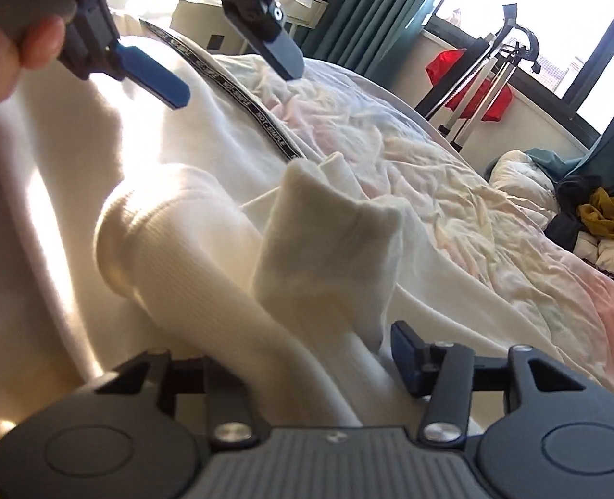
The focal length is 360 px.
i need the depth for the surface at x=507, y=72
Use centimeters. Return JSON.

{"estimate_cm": 109.7}

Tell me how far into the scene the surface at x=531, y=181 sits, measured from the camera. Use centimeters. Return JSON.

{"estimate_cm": 106.3}

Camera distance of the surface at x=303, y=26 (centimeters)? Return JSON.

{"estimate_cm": 159.4}

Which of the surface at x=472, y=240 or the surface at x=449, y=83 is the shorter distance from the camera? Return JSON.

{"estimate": "surface at x=472, y=240"}

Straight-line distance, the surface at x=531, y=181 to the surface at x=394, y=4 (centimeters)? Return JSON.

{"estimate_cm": 111.9}

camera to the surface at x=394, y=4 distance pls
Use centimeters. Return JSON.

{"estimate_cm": 144.2}

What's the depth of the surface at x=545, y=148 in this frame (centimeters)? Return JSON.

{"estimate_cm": 134.5}

